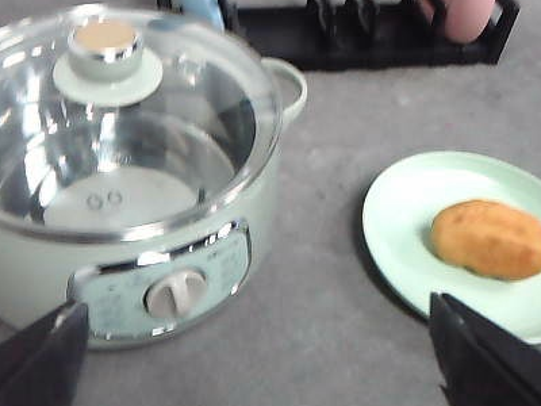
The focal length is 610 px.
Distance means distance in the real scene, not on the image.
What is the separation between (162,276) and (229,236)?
0.153 feet

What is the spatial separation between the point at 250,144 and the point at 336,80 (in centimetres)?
30.9

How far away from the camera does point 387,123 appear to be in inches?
26.03

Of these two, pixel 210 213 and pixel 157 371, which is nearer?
pixel 210 213

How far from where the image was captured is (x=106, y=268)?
362mm

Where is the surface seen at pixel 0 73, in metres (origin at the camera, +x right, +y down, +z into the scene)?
(-0.201, -0.096, 0.453)

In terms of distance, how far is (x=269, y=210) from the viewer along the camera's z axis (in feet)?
1.434

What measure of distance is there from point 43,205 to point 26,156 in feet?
0.135

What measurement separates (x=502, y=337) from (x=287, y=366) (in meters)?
0.365

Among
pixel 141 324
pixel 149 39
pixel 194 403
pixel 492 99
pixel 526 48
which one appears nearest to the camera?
pixel 141 324

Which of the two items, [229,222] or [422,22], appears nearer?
[229,222]

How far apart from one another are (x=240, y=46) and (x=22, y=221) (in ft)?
0.731

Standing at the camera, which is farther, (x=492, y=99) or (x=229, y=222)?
(x=492, y=99)

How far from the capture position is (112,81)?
0.381 m

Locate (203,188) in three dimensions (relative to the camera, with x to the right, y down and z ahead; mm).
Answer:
(-58, -12, 527)

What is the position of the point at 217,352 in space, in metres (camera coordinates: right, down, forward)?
(-0.040, 0.110, 0.462)

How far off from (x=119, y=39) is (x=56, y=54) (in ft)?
0.382

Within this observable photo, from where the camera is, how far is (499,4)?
2.300ft

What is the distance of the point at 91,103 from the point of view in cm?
38.0

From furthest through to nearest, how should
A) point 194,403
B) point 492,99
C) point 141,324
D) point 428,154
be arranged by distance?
1. point 492,99
2. point 428,154
3. point 194,403
4. point 141,324

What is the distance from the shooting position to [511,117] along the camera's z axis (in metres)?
0.686

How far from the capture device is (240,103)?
476 millimetres

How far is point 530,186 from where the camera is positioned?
0.587 metres
